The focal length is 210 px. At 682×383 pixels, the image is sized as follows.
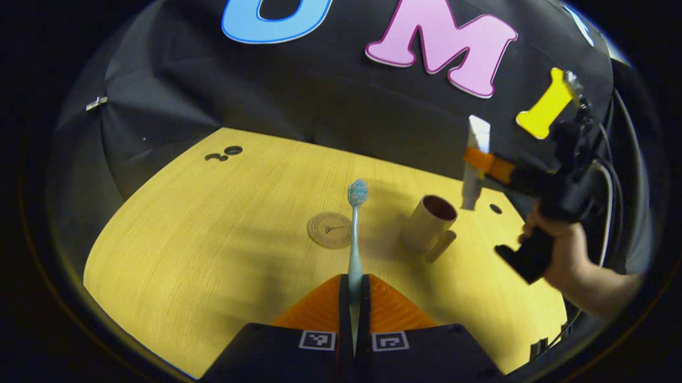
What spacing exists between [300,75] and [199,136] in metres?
0.409

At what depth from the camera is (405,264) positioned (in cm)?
33.0

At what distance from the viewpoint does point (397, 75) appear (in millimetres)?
409

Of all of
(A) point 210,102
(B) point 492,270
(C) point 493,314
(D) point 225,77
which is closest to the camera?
(C) point 493,314

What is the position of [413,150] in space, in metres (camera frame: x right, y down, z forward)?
(0.215, -0.139, 0.578)

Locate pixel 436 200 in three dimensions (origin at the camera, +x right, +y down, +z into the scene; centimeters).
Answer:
(17.8, 2.1, 35.9)

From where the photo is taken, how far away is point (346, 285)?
120 mm

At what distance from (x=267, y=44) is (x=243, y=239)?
488 mm

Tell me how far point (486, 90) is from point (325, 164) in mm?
503

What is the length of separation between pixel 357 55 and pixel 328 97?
0.146 meters

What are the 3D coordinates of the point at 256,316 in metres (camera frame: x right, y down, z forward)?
(-0.114, 0.185, 0.208)

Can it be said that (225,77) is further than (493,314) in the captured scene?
Yes

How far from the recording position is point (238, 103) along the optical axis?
19.80 inches

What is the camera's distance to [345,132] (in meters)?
0.566

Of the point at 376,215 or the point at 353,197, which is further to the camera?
the point at 376,215

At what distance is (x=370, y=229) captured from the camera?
390 millimetres

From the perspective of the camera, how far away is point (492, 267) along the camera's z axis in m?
0.337

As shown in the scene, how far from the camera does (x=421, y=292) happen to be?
0.925 feet

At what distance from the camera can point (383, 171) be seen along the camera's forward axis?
0.585m

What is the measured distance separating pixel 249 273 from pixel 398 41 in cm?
58.8

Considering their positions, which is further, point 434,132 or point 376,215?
point 434,132

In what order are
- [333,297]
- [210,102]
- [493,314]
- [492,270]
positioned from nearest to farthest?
[333,297], [493,314], [492,270], [210,102]

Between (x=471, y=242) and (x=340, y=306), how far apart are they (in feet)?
1.406
